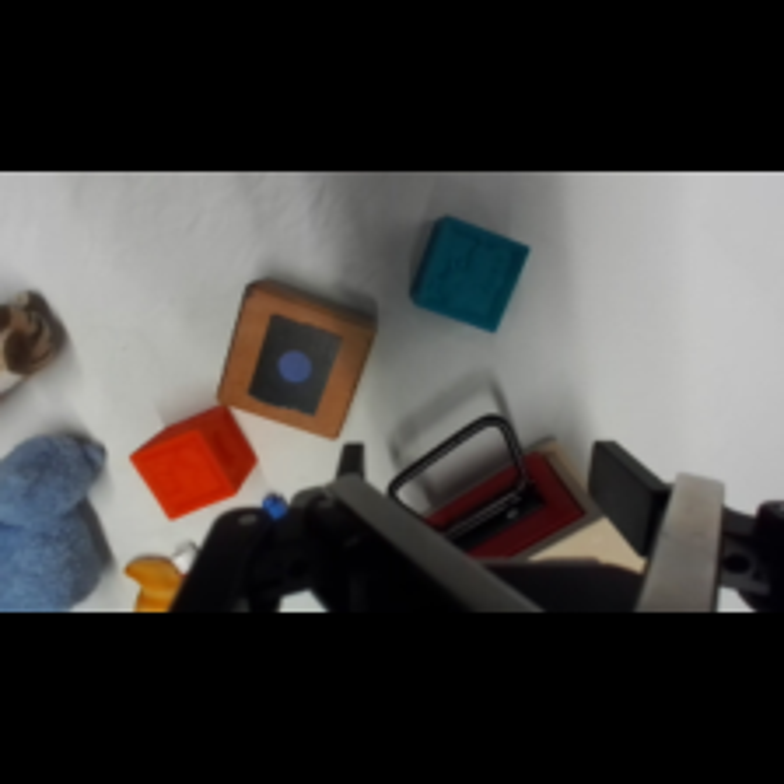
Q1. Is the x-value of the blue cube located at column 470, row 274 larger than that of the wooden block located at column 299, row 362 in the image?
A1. yes

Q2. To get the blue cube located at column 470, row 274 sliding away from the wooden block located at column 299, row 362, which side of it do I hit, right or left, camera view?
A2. left

